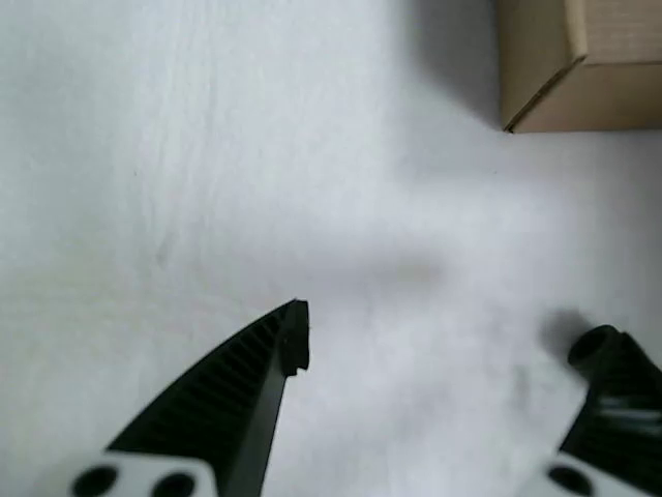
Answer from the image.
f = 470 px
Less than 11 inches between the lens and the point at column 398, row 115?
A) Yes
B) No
A) Yes
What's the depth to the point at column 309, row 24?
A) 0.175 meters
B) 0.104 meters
A) 0.175 meters
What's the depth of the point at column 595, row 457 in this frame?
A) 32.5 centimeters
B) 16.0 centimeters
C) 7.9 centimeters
C) 7.9 centimeters
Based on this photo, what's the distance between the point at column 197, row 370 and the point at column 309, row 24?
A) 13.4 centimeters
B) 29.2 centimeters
A) 13.4 centimeters
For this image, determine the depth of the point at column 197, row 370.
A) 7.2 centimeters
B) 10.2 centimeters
B) 10.2 centimeters
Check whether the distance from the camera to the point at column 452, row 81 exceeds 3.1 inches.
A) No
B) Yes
B) Yes
